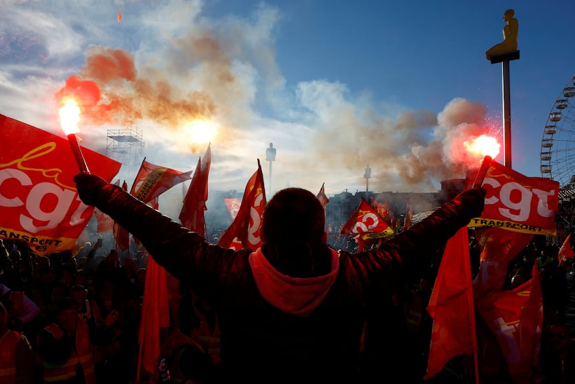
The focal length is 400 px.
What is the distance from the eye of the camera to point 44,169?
3.66 meters

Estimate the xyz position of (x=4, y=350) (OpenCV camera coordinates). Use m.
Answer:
(-2.77, 1.55, 3.61)

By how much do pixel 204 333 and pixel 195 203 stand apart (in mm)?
2652

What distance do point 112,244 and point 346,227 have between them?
55.2 feet

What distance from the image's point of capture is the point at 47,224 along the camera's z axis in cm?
374

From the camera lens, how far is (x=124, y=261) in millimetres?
9805

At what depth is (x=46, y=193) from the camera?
3700 mm

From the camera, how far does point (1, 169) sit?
11.4 feet

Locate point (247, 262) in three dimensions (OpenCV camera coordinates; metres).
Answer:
(-0.15, 0.27, 1.47)

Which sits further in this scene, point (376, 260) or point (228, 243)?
point (228, 243)

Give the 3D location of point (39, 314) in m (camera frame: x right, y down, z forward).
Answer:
(-3.85, 1.90, 5.80)

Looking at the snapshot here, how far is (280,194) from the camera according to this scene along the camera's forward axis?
1.58m

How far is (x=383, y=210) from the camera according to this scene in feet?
54.3

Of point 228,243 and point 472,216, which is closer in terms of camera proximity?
point 472,216

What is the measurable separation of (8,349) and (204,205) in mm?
4324

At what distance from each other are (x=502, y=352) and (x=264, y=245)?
165 inches

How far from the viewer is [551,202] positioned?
201 inches

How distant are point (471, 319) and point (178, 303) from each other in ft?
15.2

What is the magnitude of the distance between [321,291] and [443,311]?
2.68 meters

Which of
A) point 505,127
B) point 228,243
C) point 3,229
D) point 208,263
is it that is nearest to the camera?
point 208,263

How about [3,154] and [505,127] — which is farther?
[505,127]

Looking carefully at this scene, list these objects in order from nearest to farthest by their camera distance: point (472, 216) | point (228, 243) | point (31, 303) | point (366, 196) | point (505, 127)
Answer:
point (472, 216) < point (31, 303) < point (228, 243) < point (505, 127) < point (366, 196)

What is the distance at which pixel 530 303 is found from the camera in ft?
15.0
